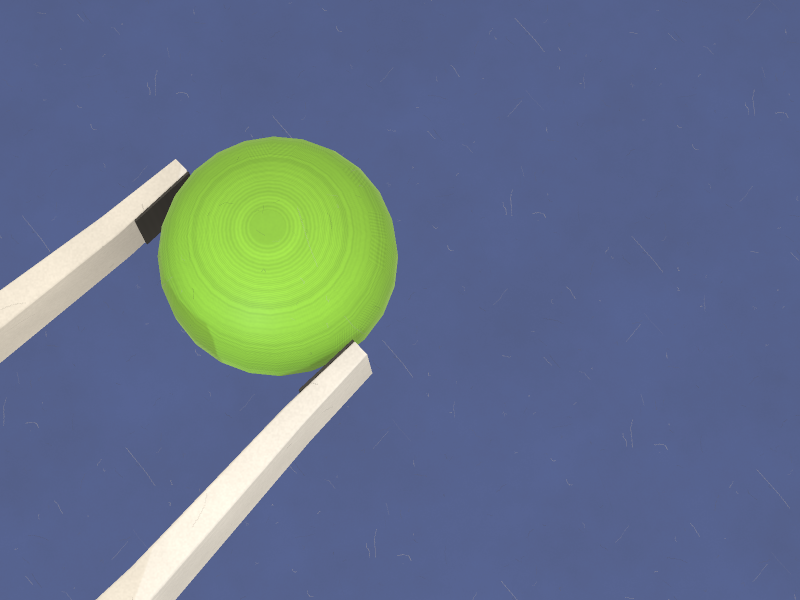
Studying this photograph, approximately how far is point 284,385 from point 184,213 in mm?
929

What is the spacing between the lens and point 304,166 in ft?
2.607

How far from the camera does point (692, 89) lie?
180.0 cm

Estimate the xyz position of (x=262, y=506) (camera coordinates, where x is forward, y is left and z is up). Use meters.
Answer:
(1.693, 0.077, -0.116)

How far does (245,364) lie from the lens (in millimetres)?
802

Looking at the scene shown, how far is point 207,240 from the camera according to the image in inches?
31.06

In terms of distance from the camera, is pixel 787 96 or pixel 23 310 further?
pixel 787 96

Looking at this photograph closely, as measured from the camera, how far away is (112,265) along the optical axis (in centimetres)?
82.9

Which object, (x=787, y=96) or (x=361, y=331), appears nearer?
(x=361, y=331)

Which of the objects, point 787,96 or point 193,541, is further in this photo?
point 787,96

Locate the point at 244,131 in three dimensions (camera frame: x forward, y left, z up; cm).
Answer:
(178.8, 9.2, 10.0)

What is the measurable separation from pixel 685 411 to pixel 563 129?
0.626 feet

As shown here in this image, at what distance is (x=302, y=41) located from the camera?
1.813 m

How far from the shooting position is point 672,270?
5.749ft

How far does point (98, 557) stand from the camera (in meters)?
1.681

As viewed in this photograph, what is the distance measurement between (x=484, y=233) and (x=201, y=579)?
0.869ft

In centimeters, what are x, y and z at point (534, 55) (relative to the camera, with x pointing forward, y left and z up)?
(180.9, -8.0, 14.6)

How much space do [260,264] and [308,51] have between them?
1.036 m

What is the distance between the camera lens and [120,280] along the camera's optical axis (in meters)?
1.749

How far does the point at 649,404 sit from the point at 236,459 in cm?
94.3

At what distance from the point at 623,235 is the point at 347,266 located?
98.3 centimetres
